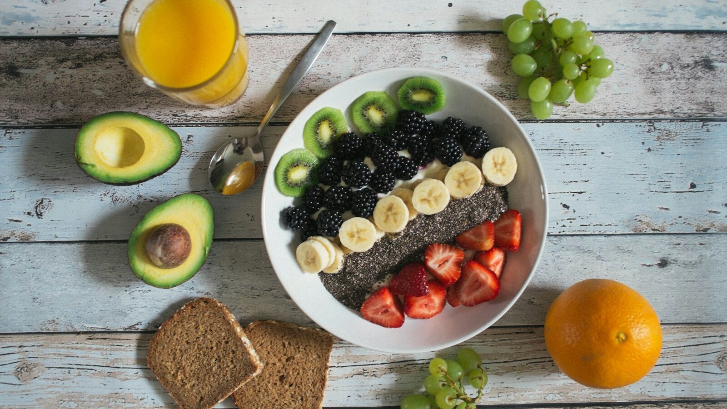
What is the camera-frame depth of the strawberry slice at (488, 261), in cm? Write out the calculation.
Edge pixels: (475, 254), (501, 274)
Actual size across the view ≈ 2.6 cm
Apparent size = √((501 - 475)² + (274 - 254)²) = 33 px
Focal length ≈ 950 px
Distance = focal length · actual size / apparent size = 950 · 2.6 / 33 = 74.8 cm
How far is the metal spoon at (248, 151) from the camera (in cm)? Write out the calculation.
Edge pixels: (335, 27), (208, 176)
Actual size across the view ≈ 15.6 cm
Apparent size = √((335 - 208)² + (176 - 27)²) = 196 px
Distance = focal length · actual size / apparent size = 950 · 15.6 / 196 = 75.6 cm
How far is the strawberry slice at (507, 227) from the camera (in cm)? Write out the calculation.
Edge pixels: (509, 209), (509, 251)
Actual size across the view ≈ 3.4 cm
Apparent size = 251 - 209 = 42 px
Distance = focal length · actual size / apparent size = 950 · 3.4 / 42 = 76.9 cm
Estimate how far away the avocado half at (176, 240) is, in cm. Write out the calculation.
Edge pixels: (172, 197), (172, 287)
Actual size across the view ≈ 7.0 cm
Apparent size = 287 - 197 = 90 px
Distance = focal length · actual size / apparent size = 950 · 7.0 / 90 = 73.9 cm
